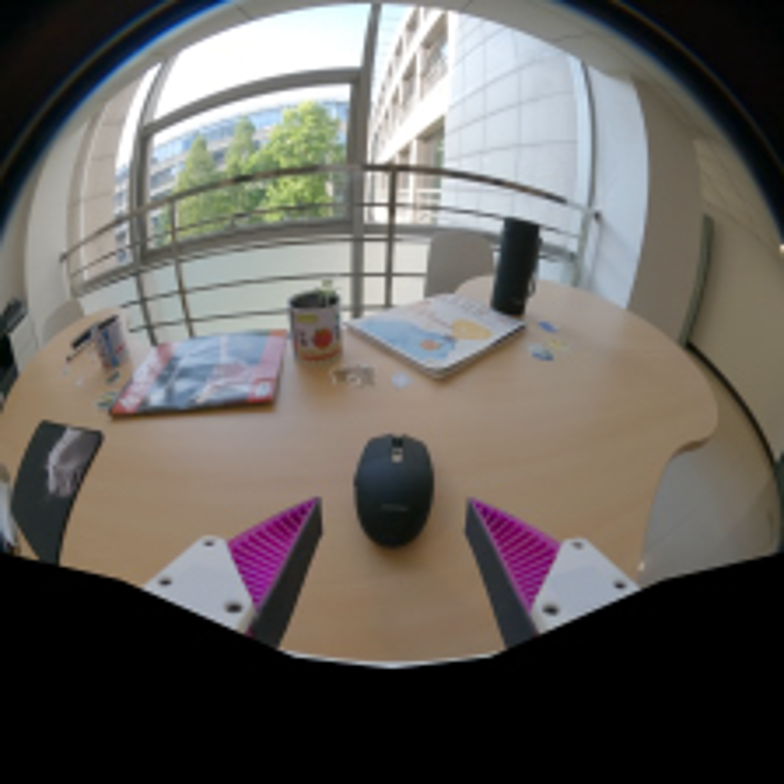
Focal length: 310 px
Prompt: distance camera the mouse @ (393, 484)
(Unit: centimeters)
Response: About 22.0 cm

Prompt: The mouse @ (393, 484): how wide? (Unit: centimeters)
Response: About 5.8 cm

